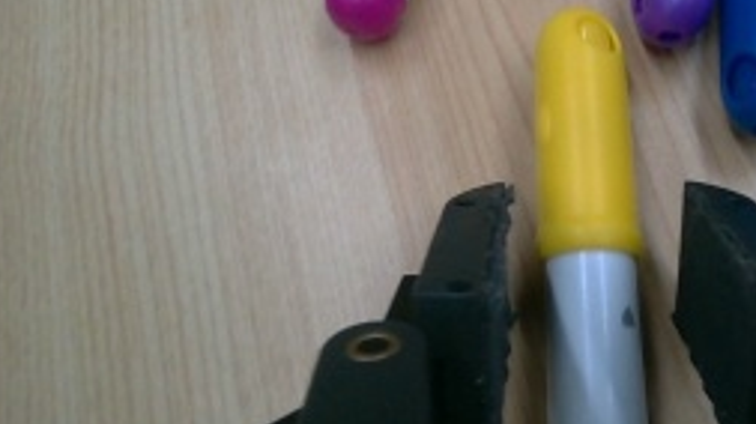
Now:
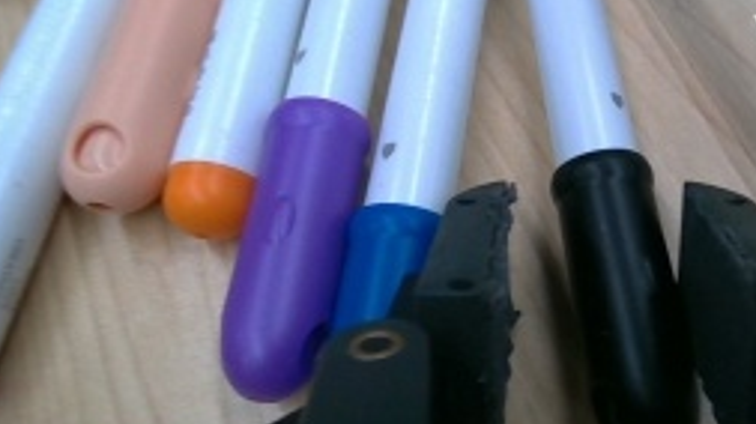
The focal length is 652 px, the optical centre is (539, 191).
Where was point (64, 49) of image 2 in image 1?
out of view
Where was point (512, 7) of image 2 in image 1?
out of view
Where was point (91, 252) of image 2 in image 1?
out of view
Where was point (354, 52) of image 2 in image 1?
out of view
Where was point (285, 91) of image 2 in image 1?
out of view
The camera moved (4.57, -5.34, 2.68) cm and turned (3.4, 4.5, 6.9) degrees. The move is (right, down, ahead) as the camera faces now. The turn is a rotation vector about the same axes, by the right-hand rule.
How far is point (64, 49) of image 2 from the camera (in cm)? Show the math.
In image 1: out of view, so can't triangulate
Depth ≈ 11.4 cm
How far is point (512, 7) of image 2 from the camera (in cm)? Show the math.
In image 1: out of view, so can't triangulate
Depth ≈ 13.8 cm
